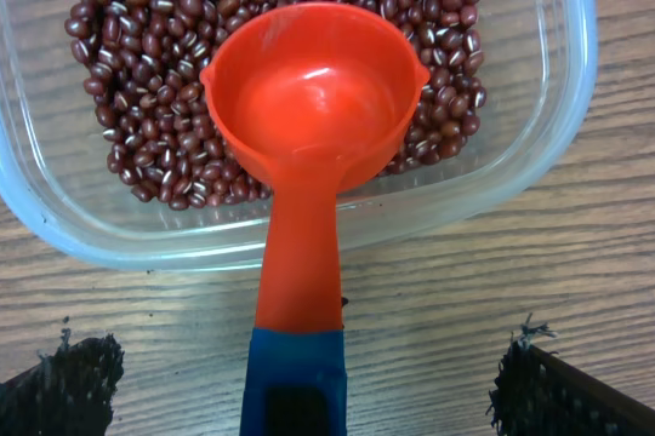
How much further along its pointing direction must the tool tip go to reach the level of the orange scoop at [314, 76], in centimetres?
6.6 cm
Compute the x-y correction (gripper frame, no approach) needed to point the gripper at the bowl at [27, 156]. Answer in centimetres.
7.4 cm to the left, then 4.3 cm up
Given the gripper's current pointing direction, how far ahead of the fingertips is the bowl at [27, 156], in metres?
0.026 m
